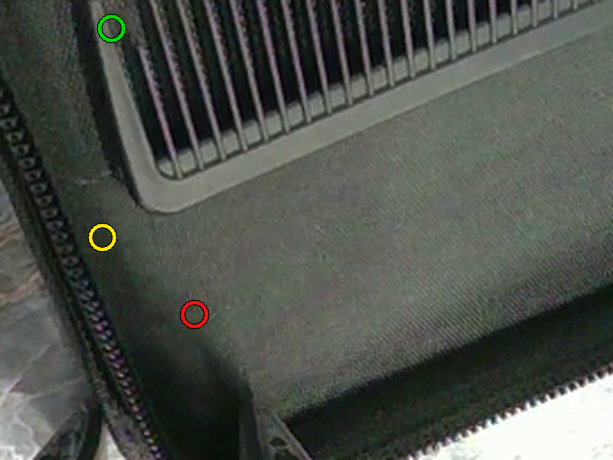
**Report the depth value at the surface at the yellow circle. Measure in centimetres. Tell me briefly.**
The depth is 11.8 cm.

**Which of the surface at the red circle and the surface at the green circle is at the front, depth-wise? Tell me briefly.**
The surface at the green circle is nearer.

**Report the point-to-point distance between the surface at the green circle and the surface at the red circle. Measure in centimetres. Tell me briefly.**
Just about 4.4 cm.

